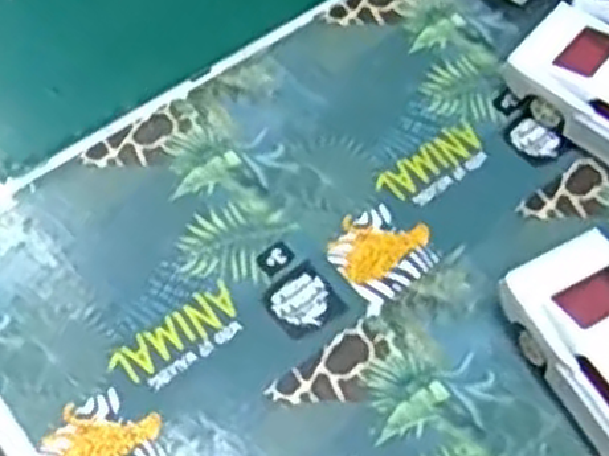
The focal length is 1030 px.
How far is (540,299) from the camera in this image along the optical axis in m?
0.417

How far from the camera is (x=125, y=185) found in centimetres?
46.2

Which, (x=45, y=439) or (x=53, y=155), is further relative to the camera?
(x=53, y=155)

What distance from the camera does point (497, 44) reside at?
51.9 cm

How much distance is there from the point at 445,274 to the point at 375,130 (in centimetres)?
8.0

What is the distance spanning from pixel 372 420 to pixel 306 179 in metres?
0.116

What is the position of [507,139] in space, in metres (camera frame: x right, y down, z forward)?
(0.097, -0.042, 0.491)

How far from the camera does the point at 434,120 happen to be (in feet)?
1.614

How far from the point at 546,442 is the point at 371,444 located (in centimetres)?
7.0

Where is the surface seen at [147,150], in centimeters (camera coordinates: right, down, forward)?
(-7.2, -3.6, 47.0)

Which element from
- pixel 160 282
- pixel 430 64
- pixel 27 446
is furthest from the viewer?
pixel 430 64

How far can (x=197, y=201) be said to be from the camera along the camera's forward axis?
46.0 cm

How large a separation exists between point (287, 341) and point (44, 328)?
101mm

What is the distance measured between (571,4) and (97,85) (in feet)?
0.771

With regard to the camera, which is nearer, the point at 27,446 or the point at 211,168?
the point at 27,446

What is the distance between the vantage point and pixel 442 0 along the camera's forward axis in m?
0.531

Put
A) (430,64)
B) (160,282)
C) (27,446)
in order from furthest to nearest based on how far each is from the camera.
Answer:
(430,64) → (160,282) → (27,446)

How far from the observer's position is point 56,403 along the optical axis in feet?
1.342

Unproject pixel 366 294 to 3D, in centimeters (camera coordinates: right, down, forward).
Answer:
(2.6, 2.8, 44.4)

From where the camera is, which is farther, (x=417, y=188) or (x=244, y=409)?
(x=417, y=188)

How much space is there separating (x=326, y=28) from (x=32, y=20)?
0.484 ft

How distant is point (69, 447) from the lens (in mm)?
401

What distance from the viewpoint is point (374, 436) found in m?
0.414
